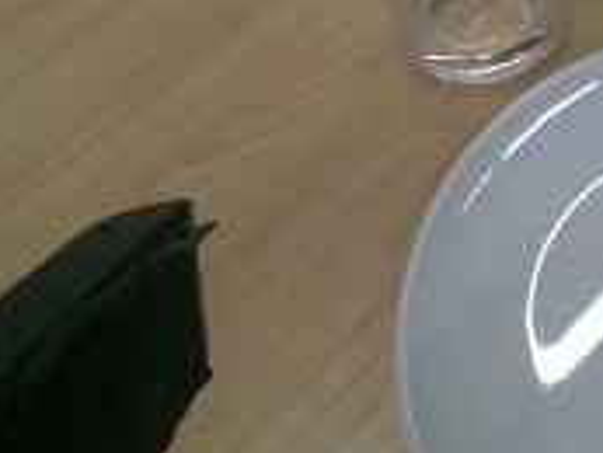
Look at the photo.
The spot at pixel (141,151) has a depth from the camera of 313 mm.
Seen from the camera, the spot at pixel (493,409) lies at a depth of 207 mm.
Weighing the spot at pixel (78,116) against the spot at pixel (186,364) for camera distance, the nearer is the spot at pixel (186,364).
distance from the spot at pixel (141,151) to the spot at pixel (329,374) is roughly 125 mm
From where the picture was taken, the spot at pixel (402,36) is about 276 mm away.
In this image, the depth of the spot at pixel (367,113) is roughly 286 mm.
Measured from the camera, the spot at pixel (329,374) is 244 mm away.
